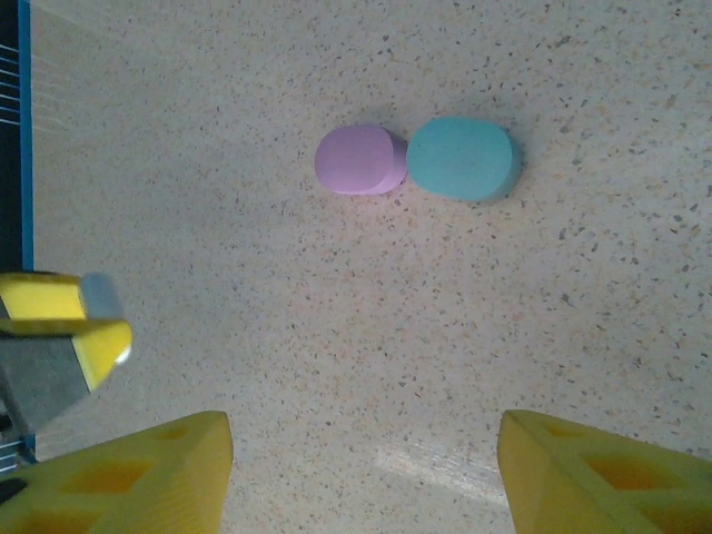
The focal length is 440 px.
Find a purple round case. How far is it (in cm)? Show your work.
Location: (358, 159)
Opposite edges: (361, 124), (361, 195)
Span in the image = 195 - 124 = 71 px
True span ~ 4.2 cm
Distance from the camera = focal length * true span / span in the image = 440 * 4.2 / 71 = 26.0 cm
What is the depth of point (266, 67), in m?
0.34
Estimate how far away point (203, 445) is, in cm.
7.8
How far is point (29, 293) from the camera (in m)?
0.26
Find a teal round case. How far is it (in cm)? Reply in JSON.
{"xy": [458, 156], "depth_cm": 22.2}
